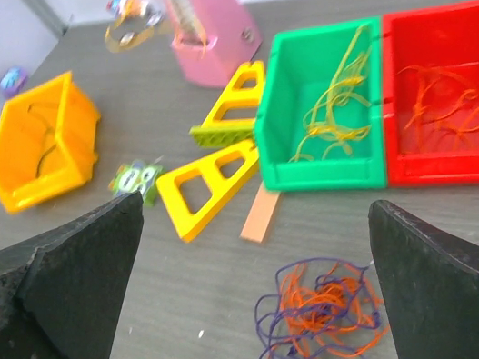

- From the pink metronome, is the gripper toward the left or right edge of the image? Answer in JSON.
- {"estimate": "right"}
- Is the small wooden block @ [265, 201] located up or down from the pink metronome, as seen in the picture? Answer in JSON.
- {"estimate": "down"}
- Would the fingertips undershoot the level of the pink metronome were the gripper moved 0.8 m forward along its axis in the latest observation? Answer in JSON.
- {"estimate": false}
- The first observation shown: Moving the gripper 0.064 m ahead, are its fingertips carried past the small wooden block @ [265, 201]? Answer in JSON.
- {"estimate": false}
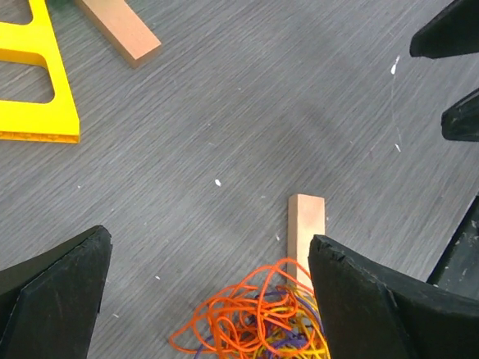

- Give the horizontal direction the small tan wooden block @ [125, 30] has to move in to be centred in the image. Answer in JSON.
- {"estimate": "right"}
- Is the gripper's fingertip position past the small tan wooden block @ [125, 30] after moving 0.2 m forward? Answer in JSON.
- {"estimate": true}
